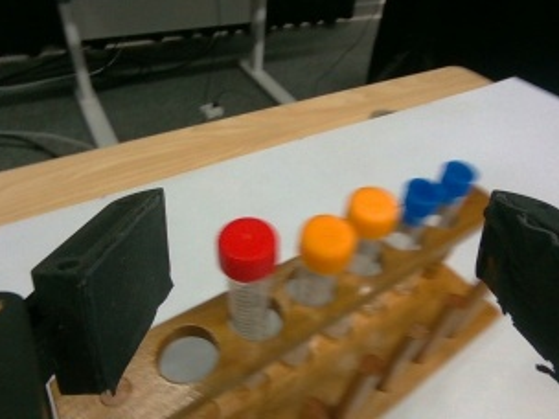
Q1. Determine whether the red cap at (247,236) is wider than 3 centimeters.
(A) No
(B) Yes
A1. (A) No

